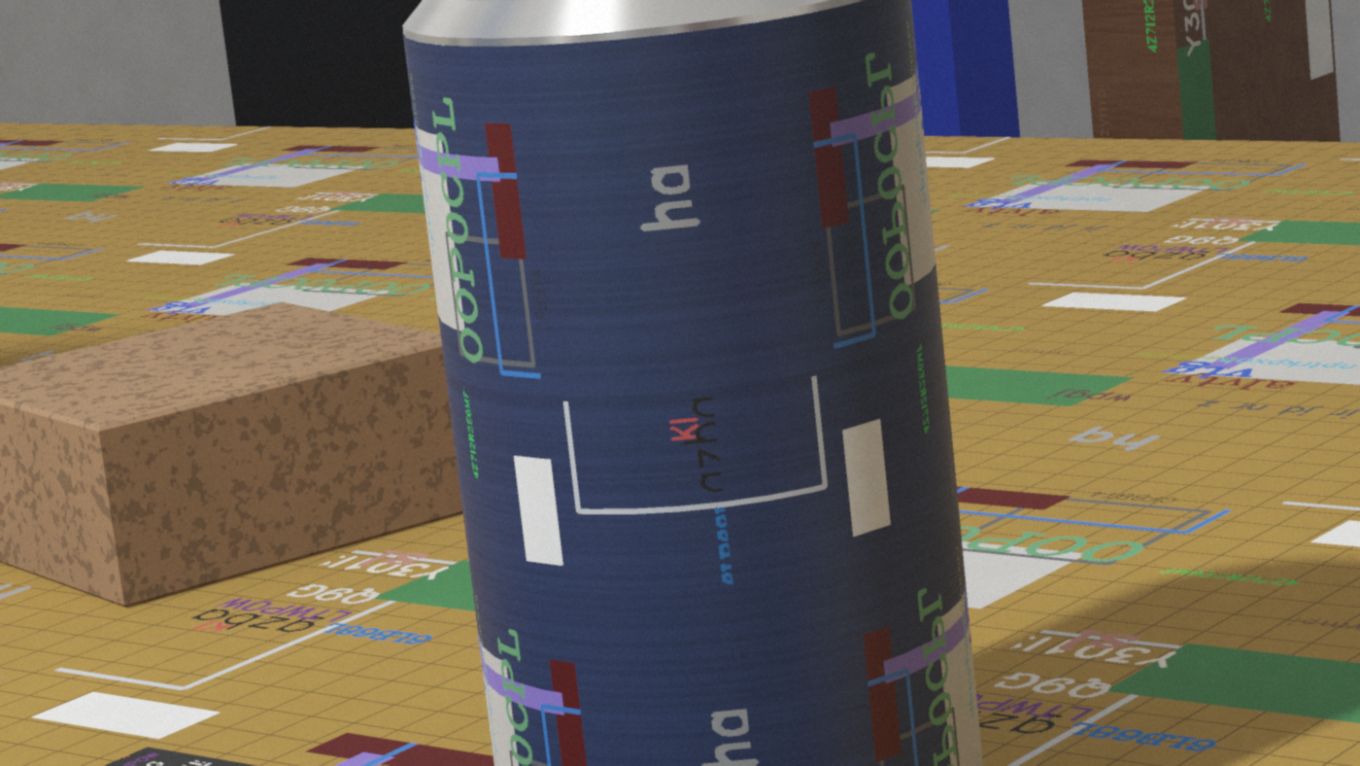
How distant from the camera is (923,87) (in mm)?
2699

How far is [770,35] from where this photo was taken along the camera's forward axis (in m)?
0.440

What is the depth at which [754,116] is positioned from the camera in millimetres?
441

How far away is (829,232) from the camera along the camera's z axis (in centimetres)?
44.8

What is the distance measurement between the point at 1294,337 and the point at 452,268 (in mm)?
341

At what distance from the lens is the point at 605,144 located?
44.1 centimetres

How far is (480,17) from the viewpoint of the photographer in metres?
0.447

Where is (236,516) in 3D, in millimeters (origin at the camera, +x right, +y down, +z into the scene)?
(-82, 25, 663)

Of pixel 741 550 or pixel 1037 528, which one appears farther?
pixel 1037 528

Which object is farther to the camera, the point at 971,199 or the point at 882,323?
the point at 971,199

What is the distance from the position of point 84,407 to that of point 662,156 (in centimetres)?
24.8

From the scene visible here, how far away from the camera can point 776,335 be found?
1.466 ft

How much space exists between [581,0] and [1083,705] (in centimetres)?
15.6

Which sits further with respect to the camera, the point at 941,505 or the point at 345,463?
the point at 345,463

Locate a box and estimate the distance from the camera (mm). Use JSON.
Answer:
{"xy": [221, 449], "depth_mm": 660}

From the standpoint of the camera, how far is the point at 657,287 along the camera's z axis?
1.456 ft

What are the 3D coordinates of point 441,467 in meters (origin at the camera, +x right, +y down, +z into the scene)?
(-0.046, 0.016, 0.688)

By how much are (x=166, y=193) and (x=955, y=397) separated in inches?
17.47
